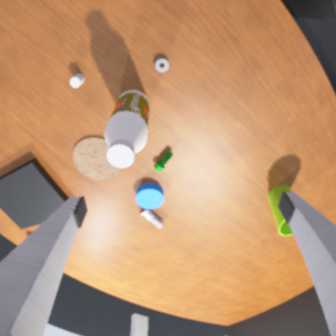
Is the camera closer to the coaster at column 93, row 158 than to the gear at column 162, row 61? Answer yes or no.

No.

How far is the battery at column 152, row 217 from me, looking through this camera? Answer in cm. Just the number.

51.7

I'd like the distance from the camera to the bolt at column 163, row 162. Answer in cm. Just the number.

43.3

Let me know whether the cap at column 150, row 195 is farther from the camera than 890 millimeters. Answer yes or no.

No.

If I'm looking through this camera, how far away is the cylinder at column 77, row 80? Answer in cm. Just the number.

32.4

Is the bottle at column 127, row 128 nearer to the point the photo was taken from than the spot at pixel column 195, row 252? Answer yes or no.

Yes.

